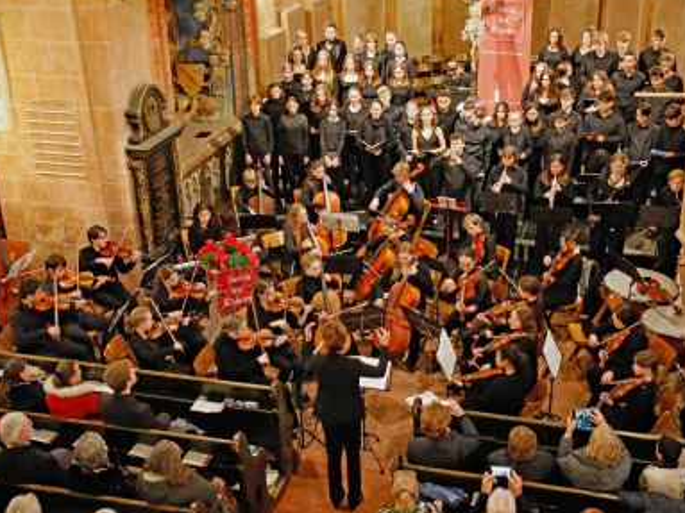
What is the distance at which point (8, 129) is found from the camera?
10.5m

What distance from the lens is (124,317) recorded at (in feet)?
28.9

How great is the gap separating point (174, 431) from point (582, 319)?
4.15 m

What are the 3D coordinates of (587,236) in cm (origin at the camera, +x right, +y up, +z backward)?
(294, 24, -1099)

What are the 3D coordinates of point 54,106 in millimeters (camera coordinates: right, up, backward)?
(-3187, 1667, -10278)

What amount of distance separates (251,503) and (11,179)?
18.8 feet

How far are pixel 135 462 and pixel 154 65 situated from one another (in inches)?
226

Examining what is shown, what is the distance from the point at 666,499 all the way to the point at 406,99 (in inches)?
335

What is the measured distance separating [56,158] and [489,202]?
193 inches

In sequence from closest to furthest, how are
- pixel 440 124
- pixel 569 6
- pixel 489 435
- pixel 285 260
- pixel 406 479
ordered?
pixel 406 479 < pixel 489 435 < pixel 285 260 < pixel 440 124 < pixel 569 6

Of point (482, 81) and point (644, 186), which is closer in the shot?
point (644, 186)

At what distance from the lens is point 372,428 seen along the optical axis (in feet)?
27.9

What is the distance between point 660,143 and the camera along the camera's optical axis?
10892mm

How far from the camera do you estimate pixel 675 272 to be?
1021cm

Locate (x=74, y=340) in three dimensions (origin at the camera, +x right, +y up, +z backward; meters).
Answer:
(-2.47, -0.77, -8.62)

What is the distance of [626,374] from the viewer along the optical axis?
294 inches

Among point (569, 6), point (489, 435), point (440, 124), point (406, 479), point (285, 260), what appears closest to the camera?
point (406, 479)

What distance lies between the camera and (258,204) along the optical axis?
450 inches

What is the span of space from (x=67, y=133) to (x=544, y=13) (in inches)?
419

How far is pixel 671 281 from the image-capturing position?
9347 millimetres

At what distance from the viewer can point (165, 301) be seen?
28.3ft

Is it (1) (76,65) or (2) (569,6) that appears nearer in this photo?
(1) (76,65)
